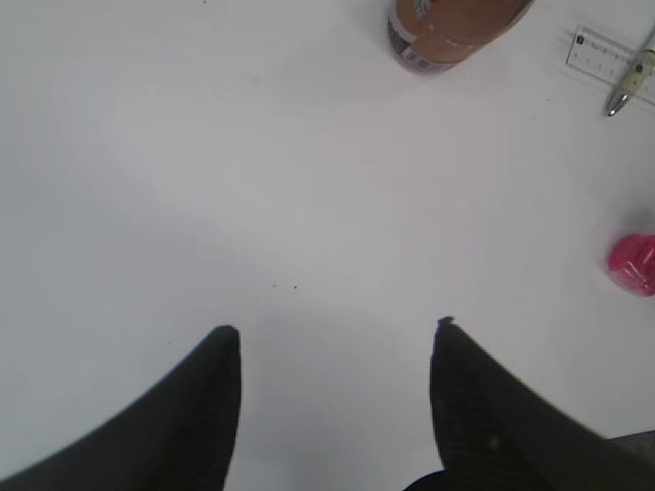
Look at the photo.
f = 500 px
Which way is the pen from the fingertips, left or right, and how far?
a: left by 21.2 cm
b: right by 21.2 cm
b: right by 21.2 cm
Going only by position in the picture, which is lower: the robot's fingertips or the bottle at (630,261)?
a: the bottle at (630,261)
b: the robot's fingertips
b: the robot's fingertips
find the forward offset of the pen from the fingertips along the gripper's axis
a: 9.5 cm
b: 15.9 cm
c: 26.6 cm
c: 26.6 cm
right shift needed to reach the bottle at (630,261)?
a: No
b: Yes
b: Yes
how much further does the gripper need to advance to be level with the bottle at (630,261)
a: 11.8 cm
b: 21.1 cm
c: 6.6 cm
b: 21.1 cm
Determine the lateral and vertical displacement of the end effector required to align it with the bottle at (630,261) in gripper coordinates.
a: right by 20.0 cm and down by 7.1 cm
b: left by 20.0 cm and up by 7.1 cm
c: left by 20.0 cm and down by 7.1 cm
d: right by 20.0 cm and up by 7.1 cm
a: right by 20.0 cm and down by 7.1 cm
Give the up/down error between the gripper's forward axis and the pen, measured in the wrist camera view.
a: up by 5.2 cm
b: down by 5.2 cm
a: up by 5.2 cm
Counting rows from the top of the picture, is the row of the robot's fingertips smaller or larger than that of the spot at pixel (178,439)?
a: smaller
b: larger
a: smaller
